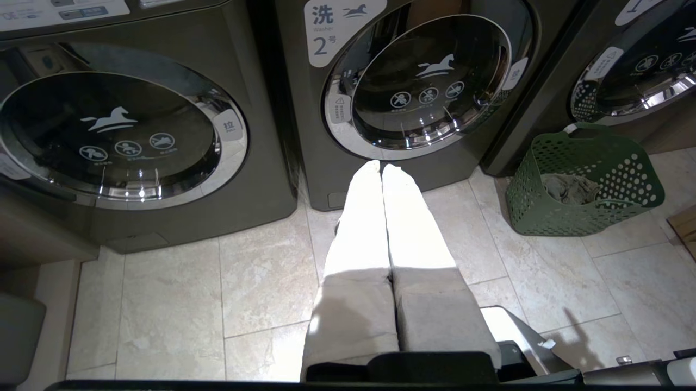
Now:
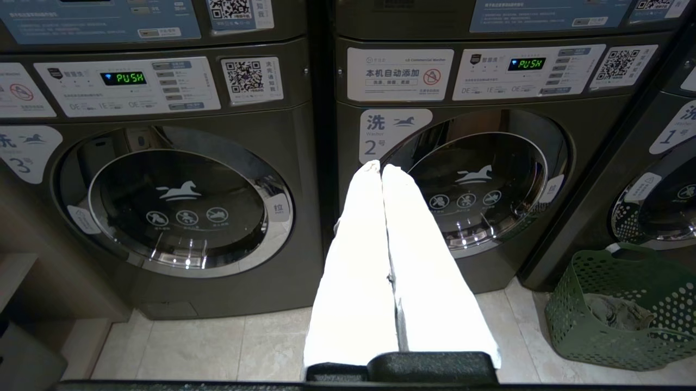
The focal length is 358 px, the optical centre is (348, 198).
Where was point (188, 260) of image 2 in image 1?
[142, 192]
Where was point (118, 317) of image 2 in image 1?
[85, 257]
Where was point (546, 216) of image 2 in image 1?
[509, 103]
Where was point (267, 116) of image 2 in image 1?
[193, 18]
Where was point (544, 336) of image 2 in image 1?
[504, 217]
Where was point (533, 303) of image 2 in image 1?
[494, 189]
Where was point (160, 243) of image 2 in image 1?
[106, 178]
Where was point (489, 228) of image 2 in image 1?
[452, 121]
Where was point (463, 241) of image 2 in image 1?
[427, 137]
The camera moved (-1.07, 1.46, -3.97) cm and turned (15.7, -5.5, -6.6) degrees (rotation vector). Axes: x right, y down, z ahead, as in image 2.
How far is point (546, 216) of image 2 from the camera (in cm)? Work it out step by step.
Same point in image 1: (509, 103)
Lens distortion: small
With the camera's turn undone = (509, 103) rotated by (-15.7, 5.5, 6.6) degrees = (552, 222)
Parallax in x = 552 - 546 = 6 px, too small to triangulate
Depth: about 108.0 cm
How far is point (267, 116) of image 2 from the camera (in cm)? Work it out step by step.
Same point in image 1: (193, 18)
Lens distortion: small
With the camera's turn undone = (193, 18) rotated by (-15.7, 5.5, 6.6) degrees = (258, 120)
Parallax in x = 258 - 267 = -9 px, too small to triangulate
Depth: about 73.2 cm
